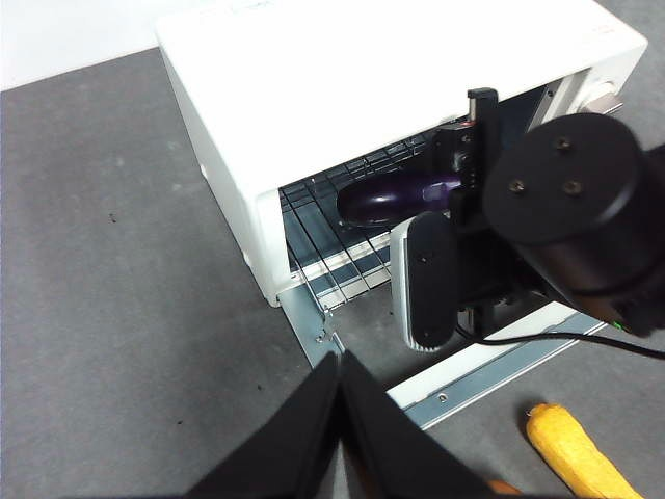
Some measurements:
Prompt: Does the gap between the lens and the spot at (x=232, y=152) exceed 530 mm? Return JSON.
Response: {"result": false}

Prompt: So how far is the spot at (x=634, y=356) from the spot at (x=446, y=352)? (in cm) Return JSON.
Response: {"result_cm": 18.3}

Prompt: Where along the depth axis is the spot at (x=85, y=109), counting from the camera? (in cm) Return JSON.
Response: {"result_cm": 63.3}

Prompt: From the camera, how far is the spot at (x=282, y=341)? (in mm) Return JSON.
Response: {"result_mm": 465}

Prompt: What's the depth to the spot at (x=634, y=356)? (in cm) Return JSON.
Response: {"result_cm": 46.1}

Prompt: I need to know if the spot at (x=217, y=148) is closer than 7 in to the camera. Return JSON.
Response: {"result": false}

